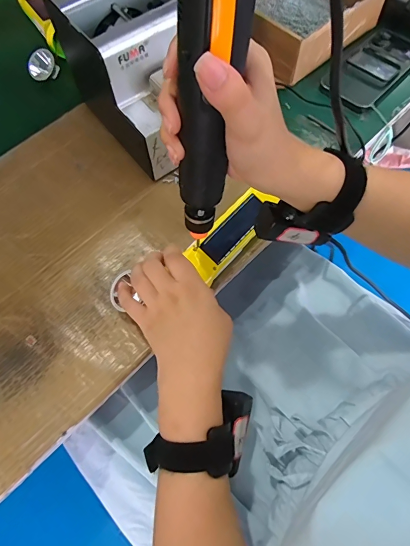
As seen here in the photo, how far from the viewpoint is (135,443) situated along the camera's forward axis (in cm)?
39.8

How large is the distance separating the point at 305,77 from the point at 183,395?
468mm

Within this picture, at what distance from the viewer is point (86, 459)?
1.420 ft

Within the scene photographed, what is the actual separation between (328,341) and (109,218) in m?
0.30

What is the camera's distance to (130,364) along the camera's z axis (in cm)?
37.0

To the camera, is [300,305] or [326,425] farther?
[300,305]

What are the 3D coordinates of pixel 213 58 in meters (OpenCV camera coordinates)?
(0.004, -0.106, 0.178)

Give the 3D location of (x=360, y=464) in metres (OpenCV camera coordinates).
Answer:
(0.085, 0.105, 0.198)

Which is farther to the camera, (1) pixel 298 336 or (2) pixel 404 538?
(1) pixel 298 336

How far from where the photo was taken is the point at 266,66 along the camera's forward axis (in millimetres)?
225

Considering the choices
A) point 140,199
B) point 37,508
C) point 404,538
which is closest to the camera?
point 404,538

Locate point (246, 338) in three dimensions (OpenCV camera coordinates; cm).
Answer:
(5.5, 8.8, 48.3)

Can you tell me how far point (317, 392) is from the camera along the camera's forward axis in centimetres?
38.4

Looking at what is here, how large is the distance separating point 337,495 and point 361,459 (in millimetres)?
24

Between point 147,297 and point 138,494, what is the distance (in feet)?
0.76

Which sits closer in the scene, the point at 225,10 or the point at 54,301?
the point at 225,10

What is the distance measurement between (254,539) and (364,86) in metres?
0.56

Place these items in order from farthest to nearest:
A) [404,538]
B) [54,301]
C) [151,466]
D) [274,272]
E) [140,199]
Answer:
[274,272] → [140,199] → [54,301] → [151,466] → [404,538]

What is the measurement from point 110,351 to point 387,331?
12.98 inches

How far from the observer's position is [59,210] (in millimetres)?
441

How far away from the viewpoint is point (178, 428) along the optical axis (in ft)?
0.89

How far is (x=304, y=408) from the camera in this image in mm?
371

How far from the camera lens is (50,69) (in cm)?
53.8
